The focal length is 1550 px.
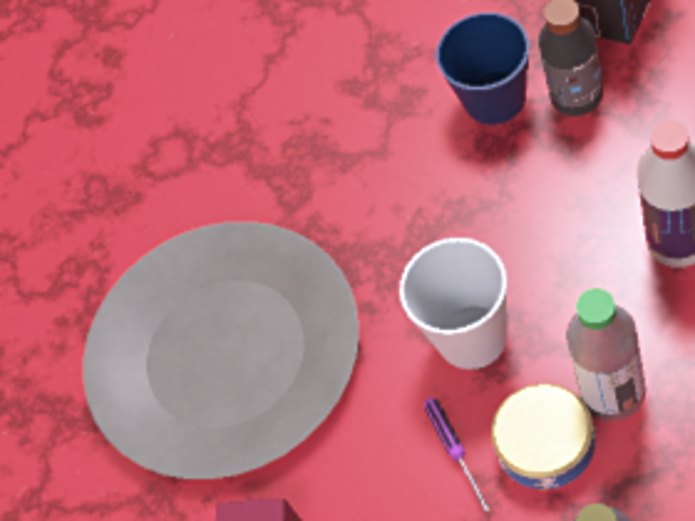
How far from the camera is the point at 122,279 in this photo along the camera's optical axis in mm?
1459

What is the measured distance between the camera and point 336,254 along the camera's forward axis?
1441 millimetres

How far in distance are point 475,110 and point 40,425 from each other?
1.609 feet

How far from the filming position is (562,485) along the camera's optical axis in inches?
50.03

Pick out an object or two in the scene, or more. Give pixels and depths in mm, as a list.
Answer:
- cup [457, 298]: 1365 mm
- bottle [569, 60]: 1378 mm

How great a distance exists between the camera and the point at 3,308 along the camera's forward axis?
1.498 meters

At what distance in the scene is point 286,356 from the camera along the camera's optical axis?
1.396 metres

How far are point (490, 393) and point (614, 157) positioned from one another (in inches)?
10.15

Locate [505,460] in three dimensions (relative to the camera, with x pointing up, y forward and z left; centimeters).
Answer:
(-16.4, 126.6, -12.9)

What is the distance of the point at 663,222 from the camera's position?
4.226 feet

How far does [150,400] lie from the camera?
4.610 feet

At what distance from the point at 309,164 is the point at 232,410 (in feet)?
0.853

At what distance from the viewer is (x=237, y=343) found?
1415 millimetres

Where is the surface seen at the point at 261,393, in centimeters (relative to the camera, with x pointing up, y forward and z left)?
(-11.8, 138.4, 7.6)

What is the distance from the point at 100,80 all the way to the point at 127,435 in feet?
1.339
